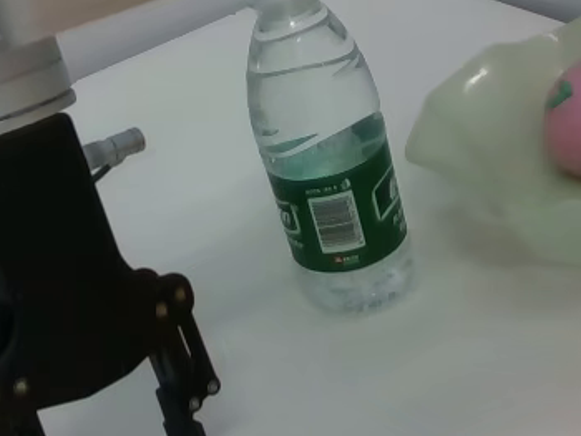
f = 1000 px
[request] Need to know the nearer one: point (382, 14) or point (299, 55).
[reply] Point (299, 55) is closest.
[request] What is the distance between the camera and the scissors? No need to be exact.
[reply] I don't see the scissors anywhere in the frame.
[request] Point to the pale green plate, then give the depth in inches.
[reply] (500, 194), 21 inches
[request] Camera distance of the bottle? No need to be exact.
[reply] I'd say 18 inches.
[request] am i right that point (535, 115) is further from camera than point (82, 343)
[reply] Yes.
